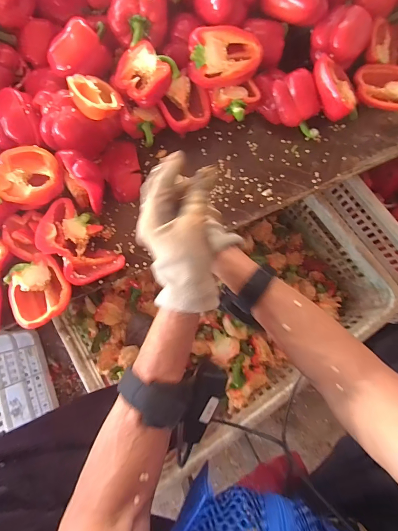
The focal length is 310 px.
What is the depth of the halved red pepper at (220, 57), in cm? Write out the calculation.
Endpoints: (189, 57), (262, 57)
Real size: about 11.4 cm
Size in pixels = 262 - 189 = 73 px
Depth = focal length * real size / size in pixels = 310 * 11.4 / 73 = 48.4 cm
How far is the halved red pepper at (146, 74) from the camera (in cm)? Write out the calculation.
Endpoints: (121, 56), (166, 93)
Real size: about 9.1 cm
Size in pixels = sqrt((166 - 121)^2 + (93 - 56)^2) = 58 px
Depth = focal length * real size / size in pixels = 310 * 9.1 / 58 = 48.6 cm
